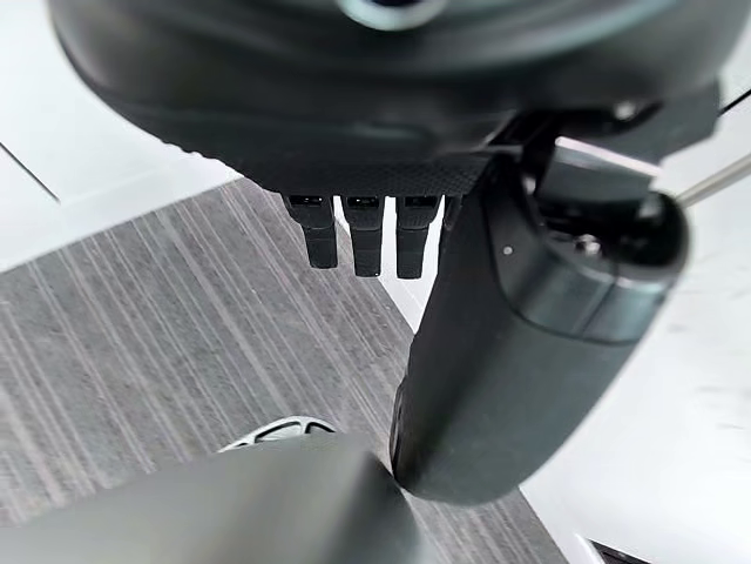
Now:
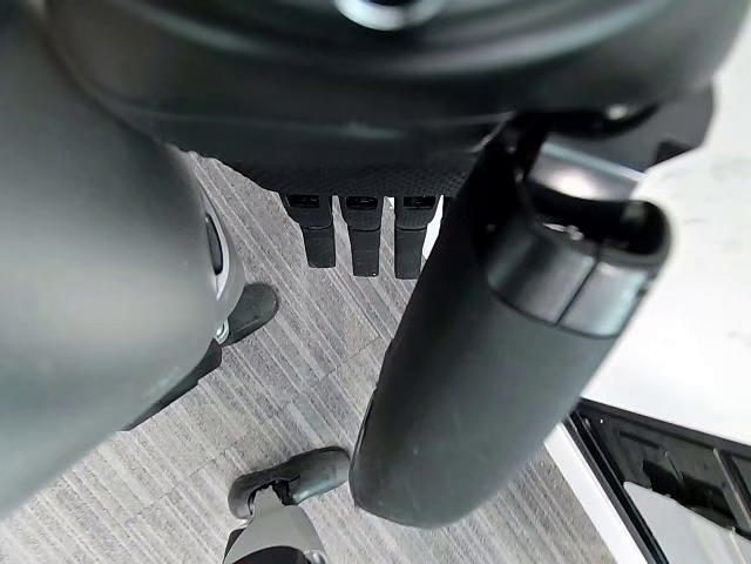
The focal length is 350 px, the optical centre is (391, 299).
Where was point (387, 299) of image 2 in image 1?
hidden
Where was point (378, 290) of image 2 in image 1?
hidden
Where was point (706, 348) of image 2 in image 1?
out of view
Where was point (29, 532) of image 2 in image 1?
out of view
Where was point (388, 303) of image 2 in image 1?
hidden
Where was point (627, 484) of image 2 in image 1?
out of view
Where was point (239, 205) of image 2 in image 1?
[289, 352]
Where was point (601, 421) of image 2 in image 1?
out of view
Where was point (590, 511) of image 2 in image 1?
out of view
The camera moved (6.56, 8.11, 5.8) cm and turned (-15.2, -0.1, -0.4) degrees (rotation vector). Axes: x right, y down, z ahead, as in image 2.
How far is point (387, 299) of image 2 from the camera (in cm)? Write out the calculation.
Match in image 1: hidden, so can't triangulate
Depth ~ 64.1 cm
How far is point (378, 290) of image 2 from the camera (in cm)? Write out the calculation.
Match in image 1: hidden, so can't triangulate
Depth ~ 63.7 cm
